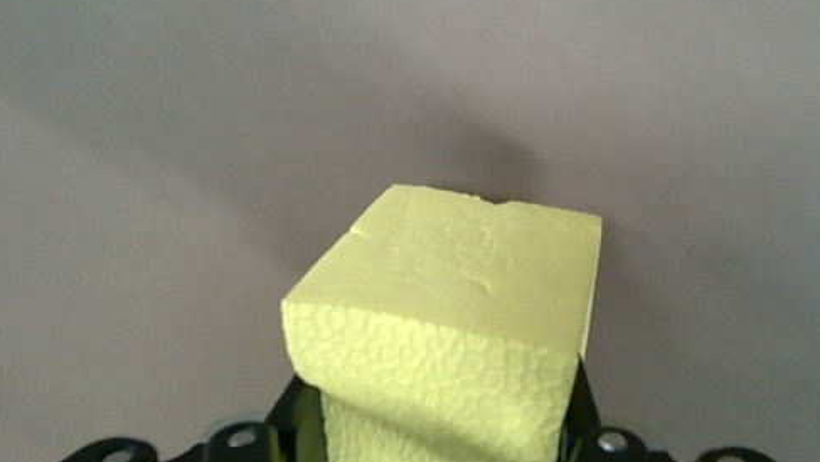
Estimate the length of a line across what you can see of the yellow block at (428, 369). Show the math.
True size: about 5.6 cm
Edge pixels: (288, 348), (569, 392)
Apparent size = sqrt((569 - 288)^2 + (392 - 348)^2) = 284 px
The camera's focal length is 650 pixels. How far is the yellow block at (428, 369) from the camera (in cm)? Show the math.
Depth = focal length * true size / apparent size = 650 * 5.6 / 284 = 12.8 cm
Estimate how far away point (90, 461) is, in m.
0.107
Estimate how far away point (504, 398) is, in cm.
12.1
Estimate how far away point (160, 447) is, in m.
0.265
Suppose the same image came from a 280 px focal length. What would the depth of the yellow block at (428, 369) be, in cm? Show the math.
Depth = focal length * true size / apparent size = 280 * 5.6 / 284 = 5.5 cm
